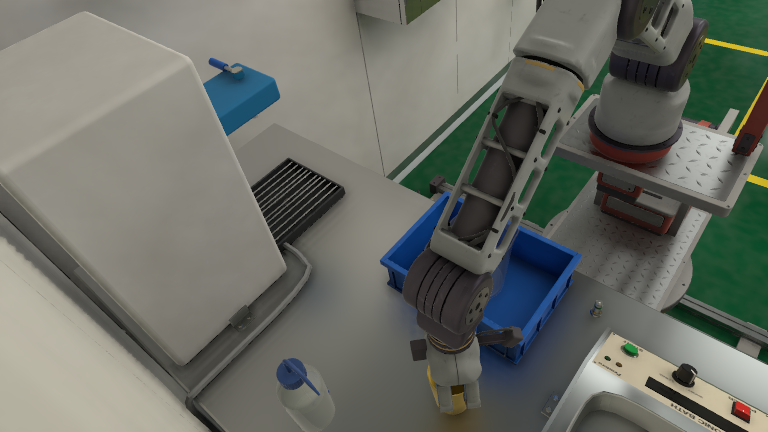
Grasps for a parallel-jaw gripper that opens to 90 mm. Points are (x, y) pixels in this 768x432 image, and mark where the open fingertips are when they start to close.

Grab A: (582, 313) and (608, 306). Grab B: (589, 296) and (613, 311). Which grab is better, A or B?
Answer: A

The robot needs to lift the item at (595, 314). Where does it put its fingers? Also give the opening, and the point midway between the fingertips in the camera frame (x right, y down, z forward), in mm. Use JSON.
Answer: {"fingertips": [[595, 325], [597, 298]], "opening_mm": 58, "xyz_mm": [389, 175, 912]}

